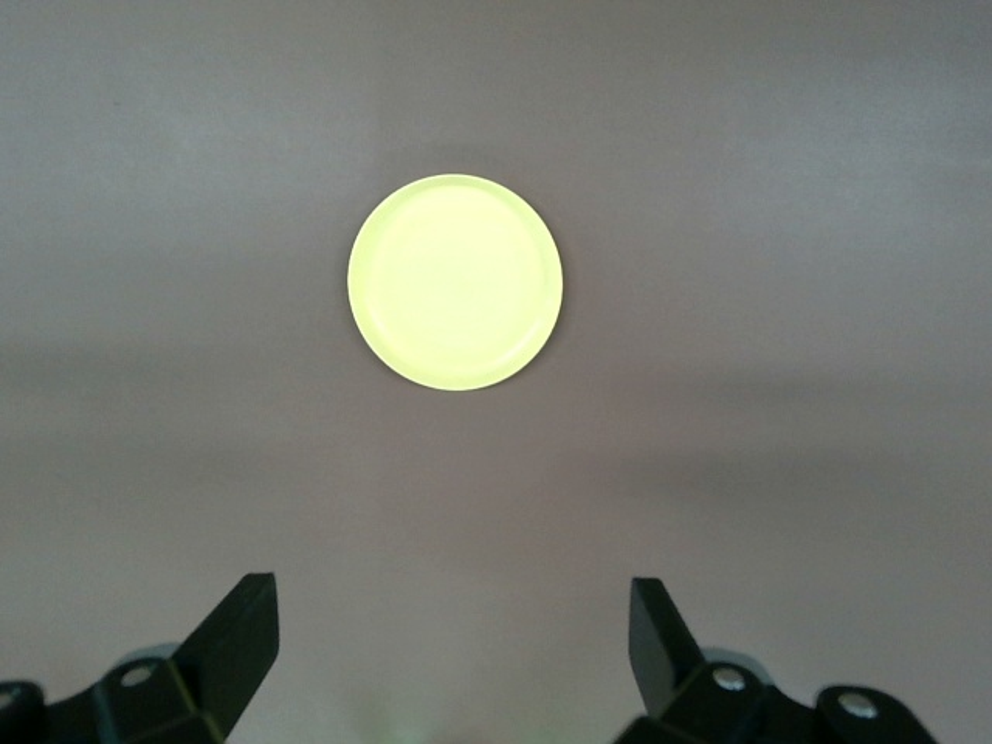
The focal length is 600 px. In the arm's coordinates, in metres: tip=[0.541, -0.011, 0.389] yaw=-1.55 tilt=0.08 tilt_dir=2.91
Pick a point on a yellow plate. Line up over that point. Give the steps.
Yellow plate: at (456, 264)
Going straight down, the gripper lands at: (492, 357)
Gap right in the picture ≈ -0.029 m
Gap up in the picture ≈ 0.084 m
Picture right, in the arm's axes = (cos(yaw), sin(yaw)) = (cos(-1.55), sin(-1.55)) = (0.021, -1.000)
Picture up, in the arm's axes = (-sin(yaw), cos(yaw)) = (1.000, 0.021)
Move = gap right * picture right + gap up * picture up = -0.029 * (0.021, -1.000) + 0.084 * (1.000, 0.021) = (0.083, 0.031) m
New position = tip + move = (0.541, -0.011) + (0.083, 0.031) = (0.624, 0.020) m
Distance to move = sqrt(0.083^2 + 0.031^2) = 0.089 m
Lined up to begin with (within 0.02 m)? 0.089 >= 0.02, so no
